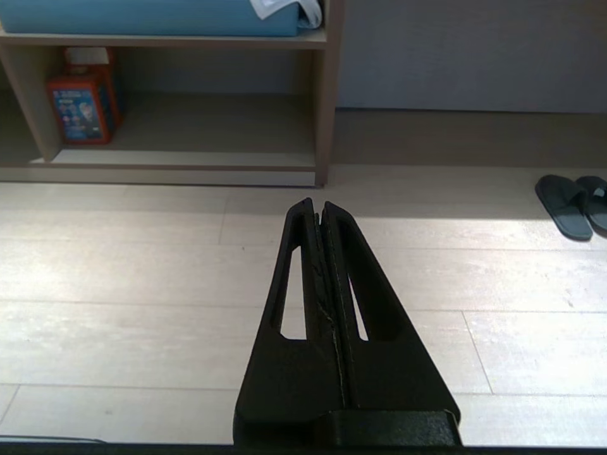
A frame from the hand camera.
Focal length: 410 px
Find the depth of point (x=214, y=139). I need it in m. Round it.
Point (x=214, y=139) sits about 1.28m away.
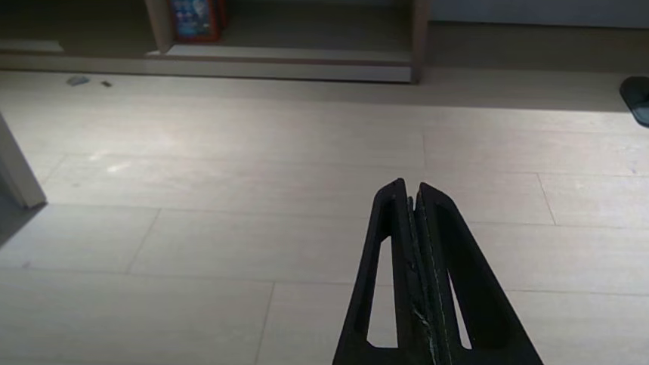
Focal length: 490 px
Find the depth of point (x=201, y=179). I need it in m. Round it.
Point (x=201, y=179) sits about 1.23m away.
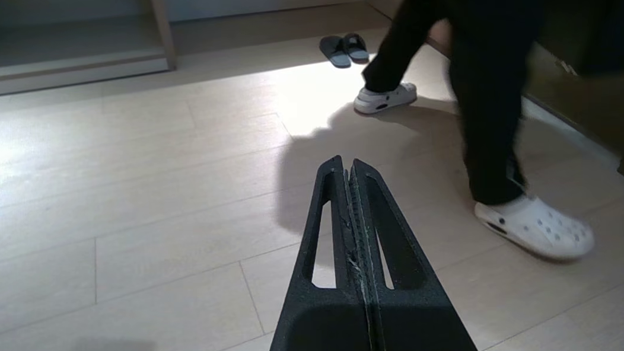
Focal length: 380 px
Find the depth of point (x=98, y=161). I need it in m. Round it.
Point (x=98, y=161) sits about 1.16m away.
